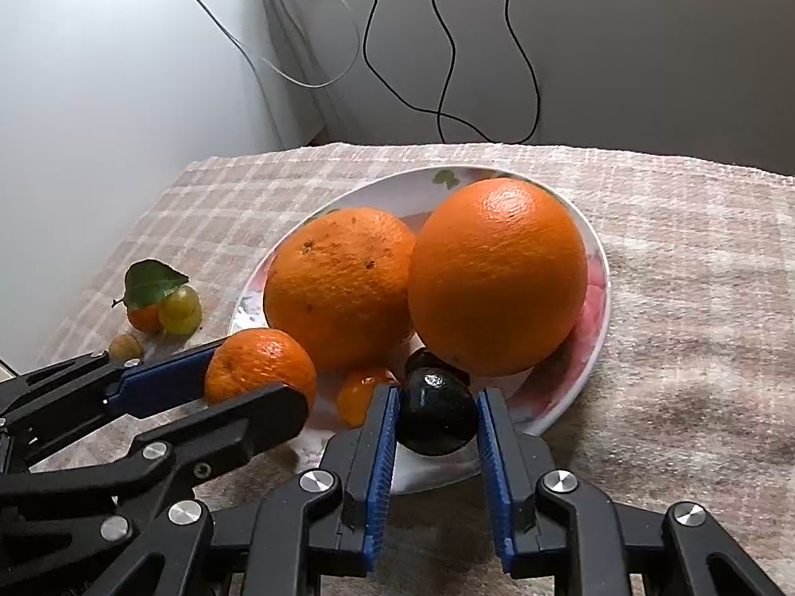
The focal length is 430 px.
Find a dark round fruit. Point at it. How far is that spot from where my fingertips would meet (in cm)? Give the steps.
Where the fingertips would meet: at (435, 409), depth ≈ 12.9 cm
Dark round fruit: at (436, 418), depth ≈ 11.3 cm
Ahead = object depth - fingertip depth = 11.3 - 12.9 = -1.6 cm
Right of the fingertips ≈ 0.0 cm
Down from the fingertips ≈ -0.2 cm
Distance = √(ahead² + right² + down²) = √((-1.6)² + 0.0² + (-0.2)²) = 1.6 cm
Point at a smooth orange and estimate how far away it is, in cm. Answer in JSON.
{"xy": [498, 273], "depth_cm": 12.8}
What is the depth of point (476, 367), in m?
0.141
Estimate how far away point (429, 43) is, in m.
0.509
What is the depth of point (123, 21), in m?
0.343
